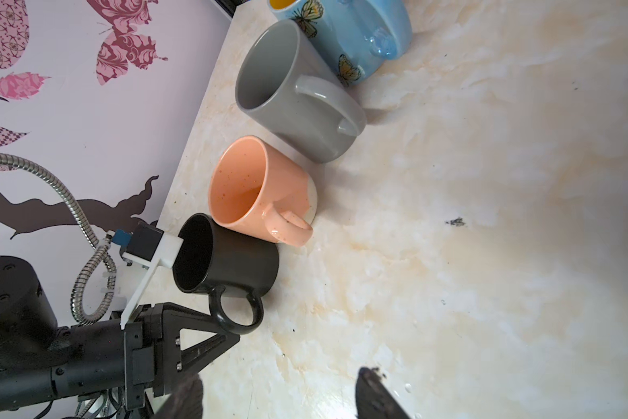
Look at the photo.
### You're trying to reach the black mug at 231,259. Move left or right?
Left

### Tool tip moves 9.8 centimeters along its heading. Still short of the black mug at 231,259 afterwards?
Yes

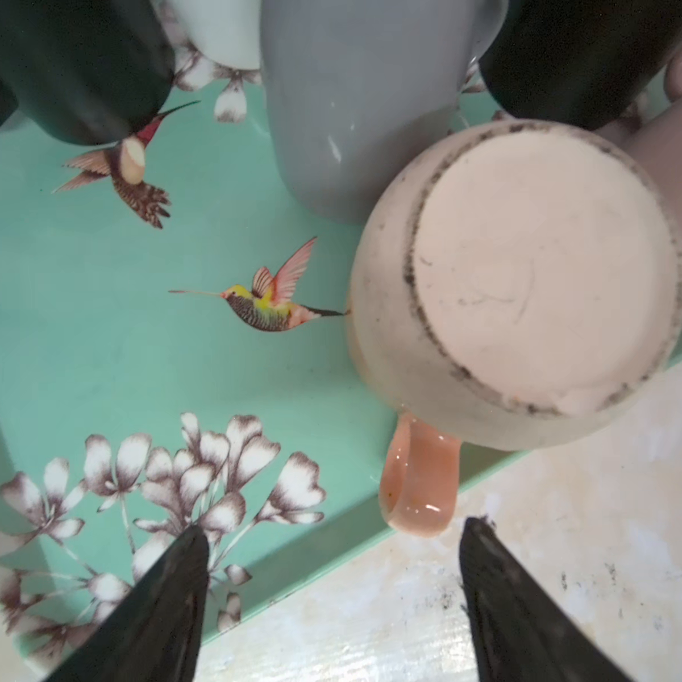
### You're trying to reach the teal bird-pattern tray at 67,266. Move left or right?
Left

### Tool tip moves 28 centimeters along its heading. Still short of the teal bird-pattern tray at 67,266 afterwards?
No

